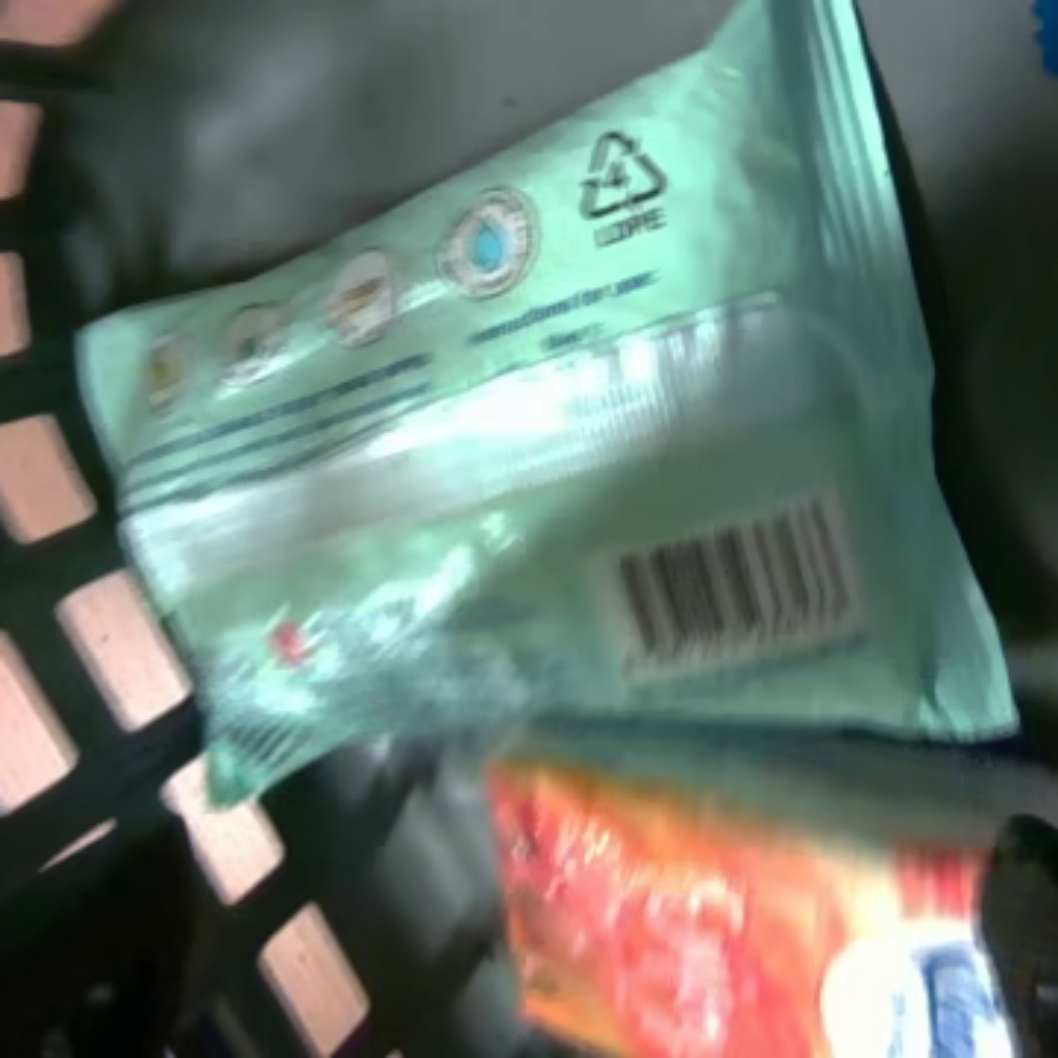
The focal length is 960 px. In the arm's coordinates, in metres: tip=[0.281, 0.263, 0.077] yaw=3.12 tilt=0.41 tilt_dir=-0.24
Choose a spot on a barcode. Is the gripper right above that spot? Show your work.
Barcode: pixel (733, 592)
Spot straight below the gripper: (665, 721)
Offset right in the image ≈ 0.007 m
Offset up in the image ≈ 0.018 m
Image right, in the arm's axes = (cos(yaw), sin(yaw)) = (cos(3.12), sin(3.12)) = (-1.000, 0.022)
Image up, in the arm's axes = (-sin(yaw), cos(yaw)) = (-0.022, -1.000)
Move = offset right * image right + offset up * image up = 0.007 * (-1.000, 0.022) + 0.018 * (-0.022, -1.000) = (-0.007, -0.018) m
Target = tip + move = (0.281, 0.263) + (-0.007, -0.018) = (0.274, 0.245) m
Distance to move = sqrt((-0.007)^2 + (-0.018)^2) = 0.019 m
Lined up (within 0.02 m)? 0.019 < 0.02, so yes
